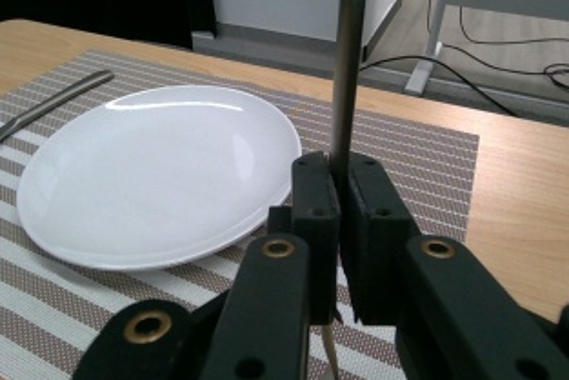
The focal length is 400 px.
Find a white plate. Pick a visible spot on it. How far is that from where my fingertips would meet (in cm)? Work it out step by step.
Where the fingertips would meet: pixel (330, 186), depth ≈ 11.2 cm
White plate: pixel (157, 179), depth ≈ 29.7 cm
Forward = object depth - fingertip depth = 29.7 - 11.2 = 18.5 cm
Right of the fingertips ≈ -11.5 cm
Down from the fingertips ≈ 0.5 cm
Distance = √(forward² + right² + down²) = √(18.5² + (-11.5)² + 0.5²) = 21.8 cm
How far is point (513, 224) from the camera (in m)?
0.266
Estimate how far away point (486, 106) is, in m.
1.492
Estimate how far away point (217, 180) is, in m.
0.295
